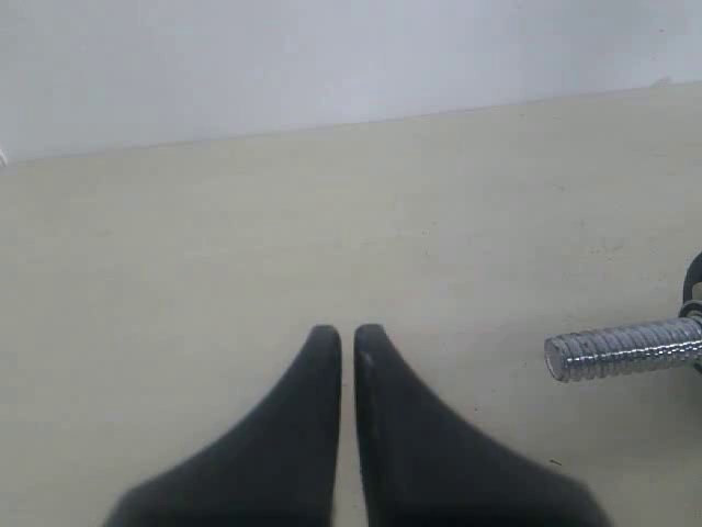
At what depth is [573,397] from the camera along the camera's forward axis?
301mm

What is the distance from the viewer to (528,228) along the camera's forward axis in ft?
1.420

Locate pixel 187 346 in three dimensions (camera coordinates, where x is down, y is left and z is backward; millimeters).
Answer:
(73, 110, -368)

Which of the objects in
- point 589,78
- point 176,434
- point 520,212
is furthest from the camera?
point 589,78

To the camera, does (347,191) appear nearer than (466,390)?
No

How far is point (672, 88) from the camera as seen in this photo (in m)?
0.620

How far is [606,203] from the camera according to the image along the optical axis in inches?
17.76

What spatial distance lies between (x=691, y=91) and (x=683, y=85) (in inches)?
0.93

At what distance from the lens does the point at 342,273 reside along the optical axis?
412 mm

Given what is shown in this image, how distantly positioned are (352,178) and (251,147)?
0.151 meters

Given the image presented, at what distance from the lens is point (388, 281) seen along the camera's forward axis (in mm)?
399

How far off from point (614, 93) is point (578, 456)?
48.8 cm

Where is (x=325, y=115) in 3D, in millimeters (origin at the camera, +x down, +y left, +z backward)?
(-145, 28, -636)

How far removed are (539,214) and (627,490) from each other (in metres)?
0.237

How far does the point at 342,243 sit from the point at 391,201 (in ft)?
0.242

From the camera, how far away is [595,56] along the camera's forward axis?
0.609 m

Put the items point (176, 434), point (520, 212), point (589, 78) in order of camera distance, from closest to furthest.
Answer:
point (176, 434) < point (520, 212) < point (589, 78)

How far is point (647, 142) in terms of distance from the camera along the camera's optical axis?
1.727 feet

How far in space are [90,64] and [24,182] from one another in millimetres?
151

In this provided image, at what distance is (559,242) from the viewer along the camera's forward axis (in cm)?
41.5

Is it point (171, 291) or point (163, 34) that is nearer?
point (171, 291)

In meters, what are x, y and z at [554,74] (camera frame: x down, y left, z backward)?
(-0.187, -0.234, -0.619)
